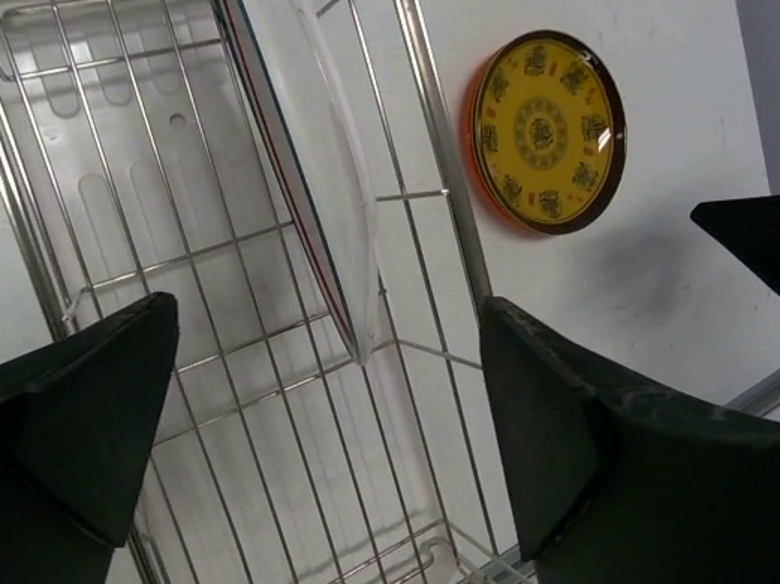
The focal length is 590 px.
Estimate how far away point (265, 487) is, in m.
0.371
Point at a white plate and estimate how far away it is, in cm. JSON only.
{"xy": [262, 8], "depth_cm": 14.1}
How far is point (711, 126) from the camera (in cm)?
54.9
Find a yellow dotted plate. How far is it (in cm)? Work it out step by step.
Pixel: (545, 132)
Endpoints: (513, 42), (581, 228)
Span in the image = √((581 − 513)² + (228 − 42)²) = 198 px
Physical span ≈ 14.9 cm
Depth = focal length × physical span / span in the image = 590 × 14.9 / 198 = 44.4 cm
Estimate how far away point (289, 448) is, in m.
0.379
